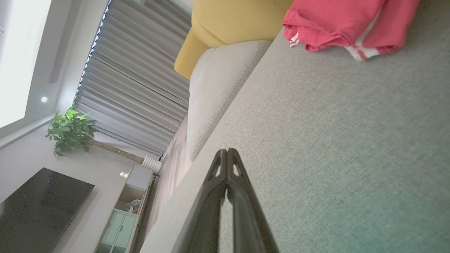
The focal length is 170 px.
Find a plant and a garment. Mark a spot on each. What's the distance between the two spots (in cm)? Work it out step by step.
Plant: pixel (70, 130), depth ≈ 266.4 cm
Garment: pixel (337, 23), depth ≈ 15.1 cm
Gap in the image plane ≈ 256.3 cm
Depth gap = 266.4 − 15.1 = 251.3 cm
Total distance = √(gap in the image plane² + depth gap²) = √(256.3² + 251.3²) = 358.9 cm
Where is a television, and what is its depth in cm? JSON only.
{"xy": [38, 207], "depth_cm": 188.9}
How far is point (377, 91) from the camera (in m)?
0.133
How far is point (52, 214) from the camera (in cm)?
192.2
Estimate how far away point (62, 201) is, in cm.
210.2
